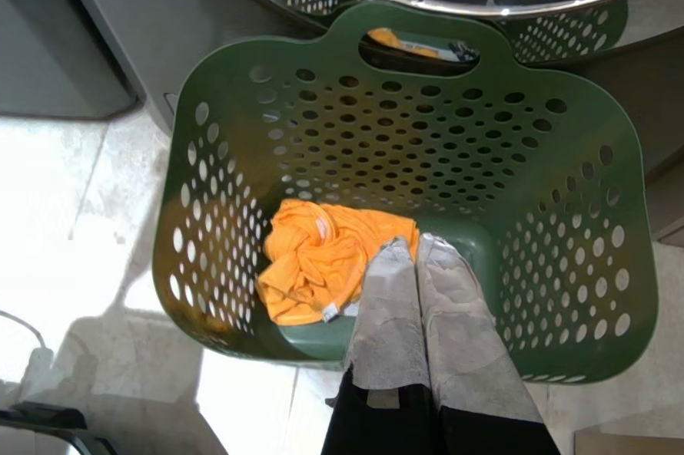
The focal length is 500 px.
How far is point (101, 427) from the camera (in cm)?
59.6
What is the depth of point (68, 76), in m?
0.59
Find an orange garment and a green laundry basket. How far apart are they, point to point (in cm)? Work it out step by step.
Orange garment: at (324, 241), depth: about 62.5 cm
Green laundry basket: at (491, 153), depth: about 52.2 cm
Offset in the image plane: about 20.4 cm
Depth offset = 62.5 - 52.2 = 10.3 cm
Straight-line distance = sqrt(offset in the image plane^2 + depth offset^2) = sqrt(20.4^2 + 10.3^2) = 22.9 cm
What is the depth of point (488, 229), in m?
0.66
